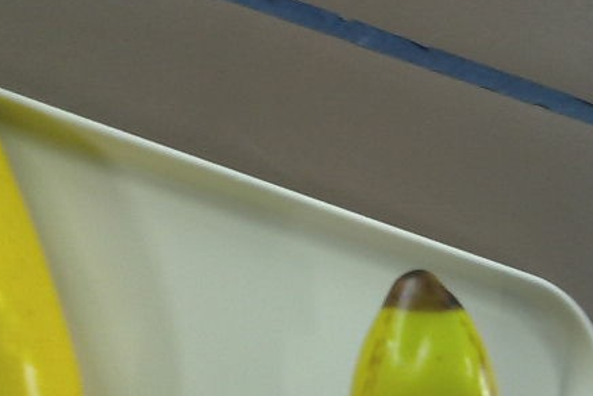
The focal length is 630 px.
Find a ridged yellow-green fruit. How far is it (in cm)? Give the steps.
Pixel: (424, 393)
Edge pixels: (355, 370), (492, 370)
Size in the image = 492 − 355 = 137 px
True size ≈ 3.2 cm
Distance from the camera = focal length × true size ÷ size in the image = 630 × 3.2 ÷ 137 = 14.7 cm
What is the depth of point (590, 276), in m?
0.234
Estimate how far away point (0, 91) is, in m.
0.210
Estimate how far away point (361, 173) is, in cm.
23.0
